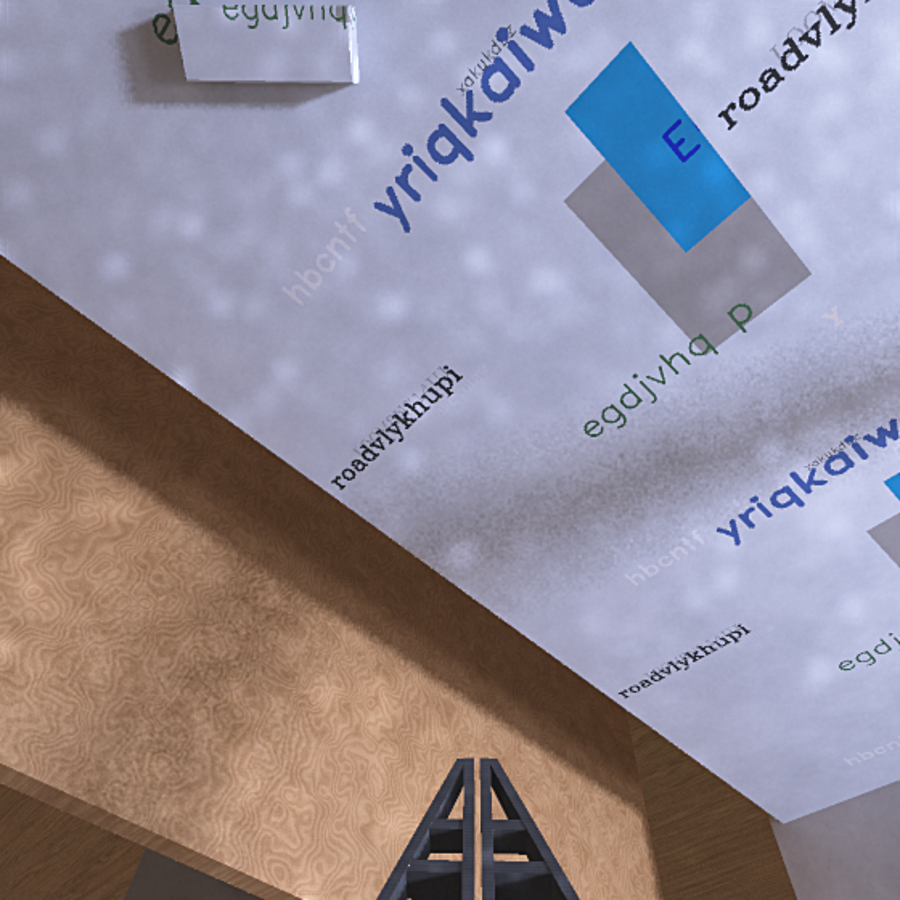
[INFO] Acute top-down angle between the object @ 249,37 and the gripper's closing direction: 2°
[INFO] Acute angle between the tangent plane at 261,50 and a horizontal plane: 0°
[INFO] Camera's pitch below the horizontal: 57°
